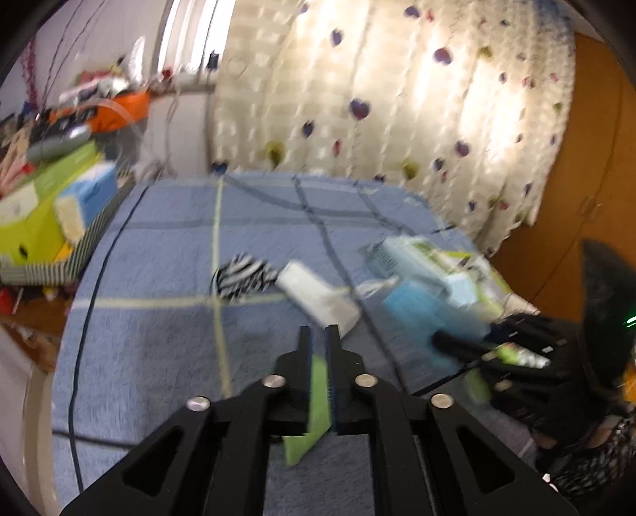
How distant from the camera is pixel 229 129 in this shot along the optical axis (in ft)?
1.577

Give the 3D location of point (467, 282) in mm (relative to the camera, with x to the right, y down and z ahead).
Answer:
(204, 17, 288)

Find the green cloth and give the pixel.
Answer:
(314,401)

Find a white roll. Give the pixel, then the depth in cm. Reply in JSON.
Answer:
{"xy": [318, 296], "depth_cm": 26.9}

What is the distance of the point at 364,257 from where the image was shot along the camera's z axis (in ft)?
1.241

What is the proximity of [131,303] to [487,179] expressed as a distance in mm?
1122

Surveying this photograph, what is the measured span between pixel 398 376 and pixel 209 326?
0.665 feet

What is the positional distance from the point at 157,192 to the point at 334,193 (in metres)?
0.382

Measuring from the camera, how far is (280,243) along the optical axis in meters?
0.355

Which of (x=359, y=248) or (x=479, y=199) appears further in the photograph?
(x=479, y=199)

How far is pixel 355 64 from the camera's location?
1.624ft

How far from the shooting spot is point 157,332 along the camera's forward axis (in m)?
0.202

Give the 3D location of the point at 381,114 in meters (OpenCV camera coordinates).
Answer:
(0.178, -0.435, 0.572)

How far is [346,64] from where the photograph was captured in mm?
476

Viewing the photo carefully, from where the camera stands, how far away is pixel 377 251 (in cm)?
34.7

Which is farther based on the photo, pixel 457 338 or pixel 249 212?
pixel 249 212

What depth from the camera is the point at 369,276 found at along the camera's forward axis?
34.5 centimetres

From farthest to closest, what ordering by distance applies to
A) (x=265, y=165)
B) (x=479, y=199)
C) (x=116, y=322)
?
(x=479, y=199)
(x=265, y=165)
(x=116, y=322)

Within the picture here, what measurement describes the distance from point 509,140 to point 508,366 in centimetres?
100.1
